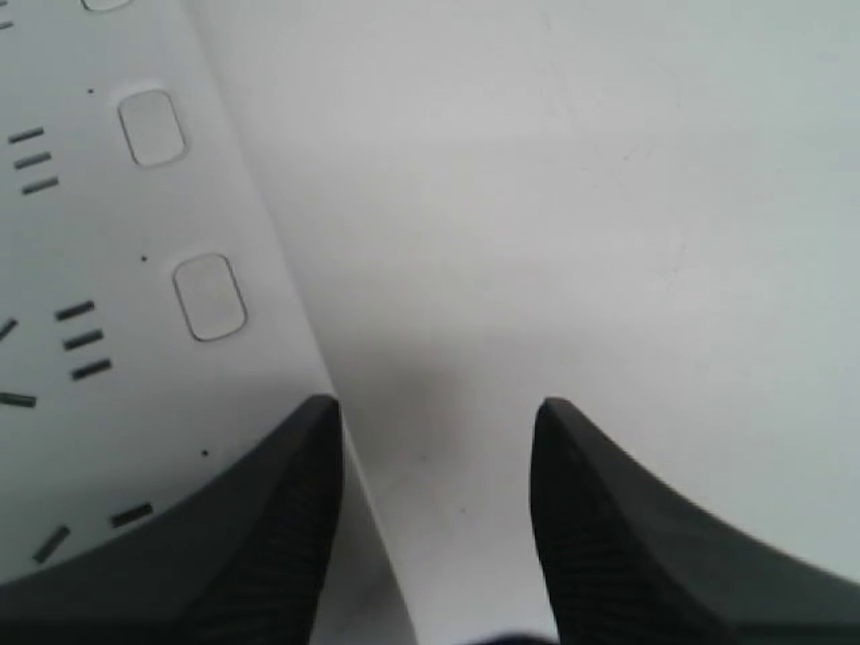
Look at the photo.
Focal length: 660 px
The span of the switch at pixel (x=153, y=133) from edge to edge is 0.011 metres.
